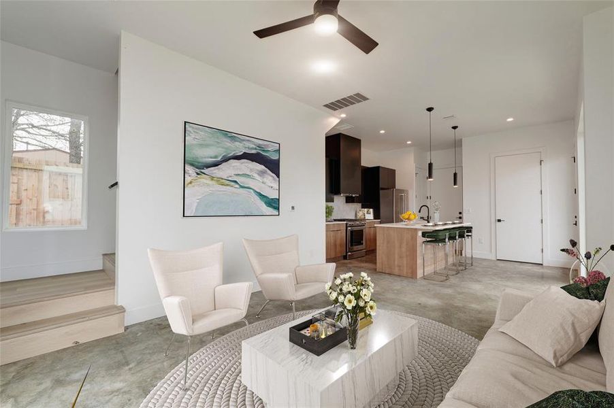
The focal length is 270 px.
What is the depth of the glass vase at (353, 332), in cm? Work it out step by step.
Edges: (353, 315), (351, 349)
Actual size ~ 20.0 cm
Size in pixels = sqrt((353 - 351)**2 + (349 - 315)**2) = 34 px
Depth = focal length * actual size / size in pixels = 270 * 20.0 / 34 = 158.8 cm
